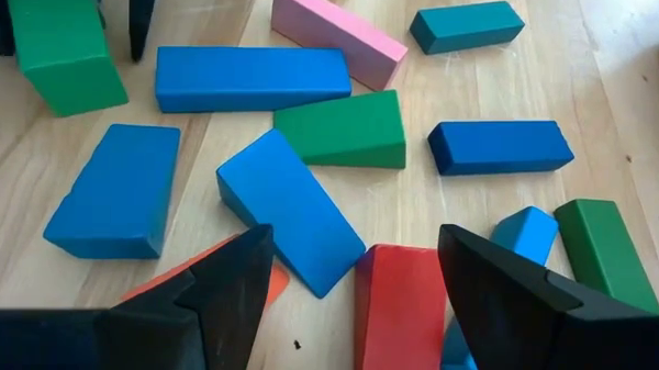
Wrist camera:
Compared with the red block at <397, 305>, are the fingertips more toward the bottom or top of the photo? Top.
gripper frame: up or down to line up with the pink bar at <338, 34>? Up.
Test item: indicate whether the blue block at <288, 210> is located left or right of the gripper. Left.
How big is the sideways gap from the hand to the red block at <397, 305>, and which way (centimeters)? 1.5 cm to the right.
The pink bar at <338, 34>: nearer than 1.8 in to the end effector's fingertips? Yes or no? No.
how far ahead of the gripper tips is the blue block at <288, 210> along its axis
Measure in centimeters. 2.8 cm.
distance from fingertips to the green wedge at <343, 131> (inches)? 2.5 in.
